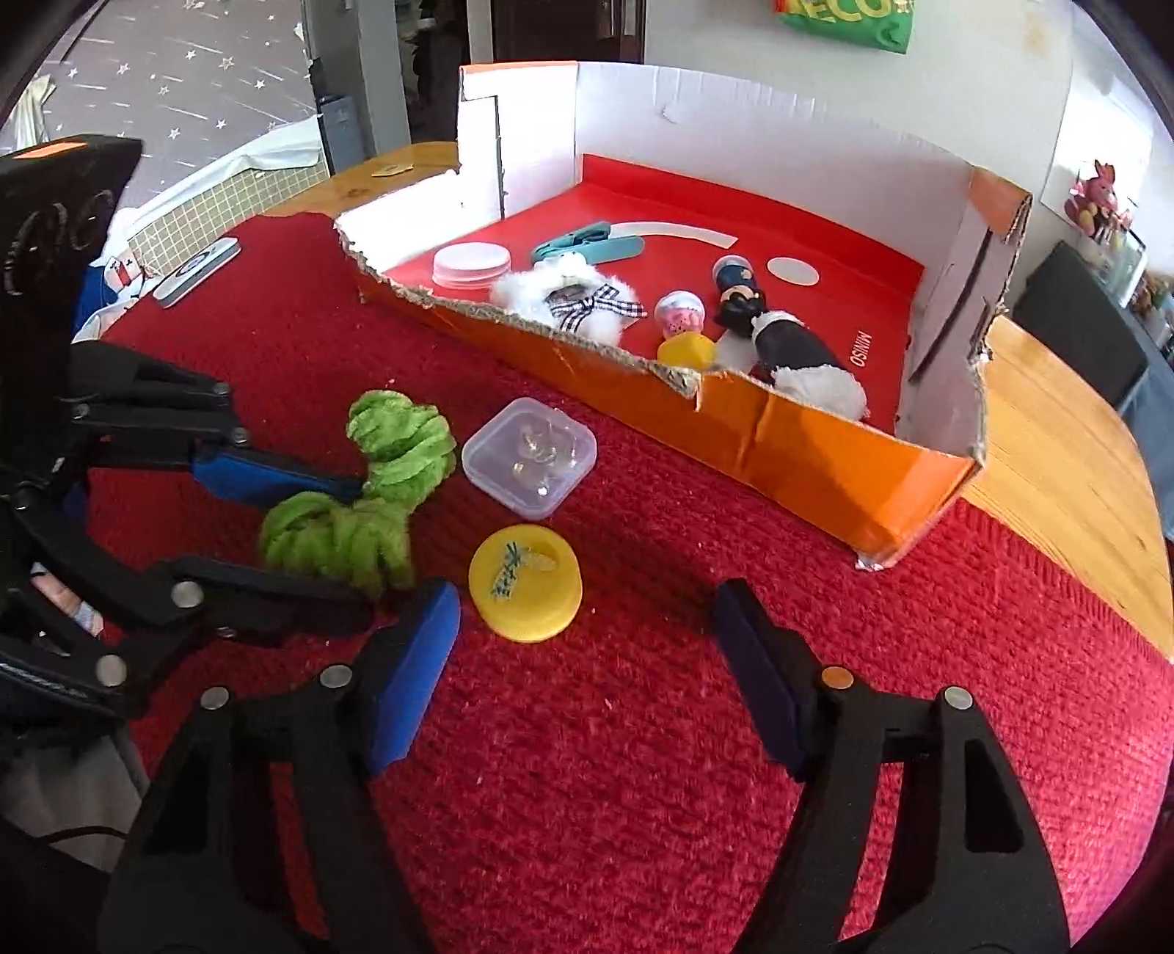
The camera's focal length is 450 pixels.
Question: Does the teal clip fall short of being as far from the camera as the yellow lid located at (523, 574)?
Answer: no

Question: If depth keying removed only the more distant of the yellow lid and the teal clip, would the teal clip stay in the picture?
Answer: no

